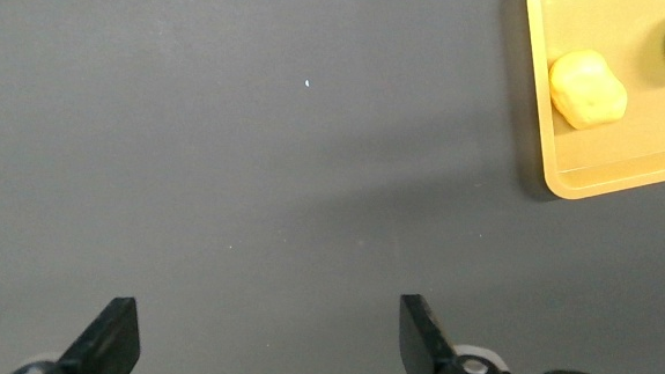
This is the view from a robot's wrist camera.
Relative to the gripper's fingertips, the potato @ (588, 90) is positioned 12.2in right, 4.0in up and 12.1in forward.
